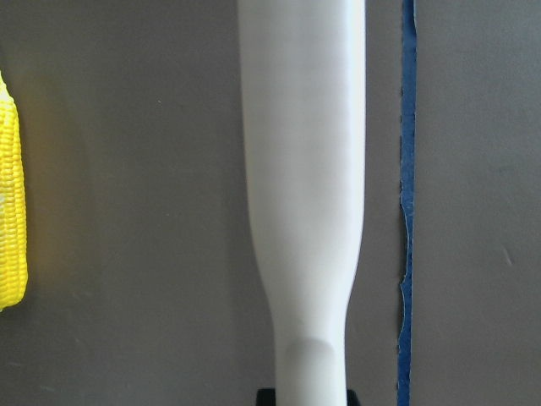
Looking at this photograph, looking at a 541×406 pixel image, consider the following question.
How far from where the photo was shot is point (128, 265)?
314mm

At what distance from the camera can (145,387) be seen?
1.095 ft

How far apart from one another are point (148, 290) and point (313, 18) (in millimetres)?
273

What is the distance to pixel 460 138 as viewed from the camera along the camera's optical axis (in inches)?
11.19

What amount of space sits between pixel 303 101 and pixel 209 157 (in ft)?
0.670

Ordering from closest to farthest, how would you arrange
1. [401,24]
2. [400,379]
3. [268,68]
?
[268,68], [401,24], [400,379]

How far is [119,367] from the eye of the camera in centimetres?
33.1

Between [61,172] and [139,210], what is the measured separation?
66 millimetres

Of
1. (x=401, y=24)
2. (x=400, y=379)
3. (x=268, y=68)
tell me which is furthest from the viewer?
(x=400, y=379)

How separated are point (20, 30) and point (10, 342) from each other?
0.830 feet

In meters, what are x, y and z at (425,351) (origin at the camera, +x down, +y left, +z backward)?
(0.121, -0.125, -0.317)

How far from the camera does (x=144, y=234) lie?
0.308 metres

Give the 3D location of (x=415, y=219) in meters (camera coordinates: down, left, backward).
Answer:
(0.013, -0.109, -0.297)

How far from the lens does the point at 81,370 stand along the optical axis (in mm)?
333

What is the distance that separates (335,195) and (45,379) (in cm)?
35.2

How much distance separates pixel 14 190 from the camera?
0.918 ft

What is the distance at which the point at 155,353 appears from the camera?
32.7 cm

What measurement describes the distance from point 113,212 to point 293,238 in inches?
9.50

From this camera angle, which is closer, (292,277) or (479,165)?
(292,277)

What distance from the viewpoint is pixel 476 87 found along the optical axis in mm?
277

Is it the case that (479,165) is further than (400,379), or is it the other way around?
(400,379)

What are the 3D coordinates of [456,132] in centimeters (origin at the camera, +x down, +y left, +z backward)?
(-5.0, -13.4, -28.3)

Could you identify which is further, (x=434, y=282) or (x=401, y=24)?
(x=434, y=282)
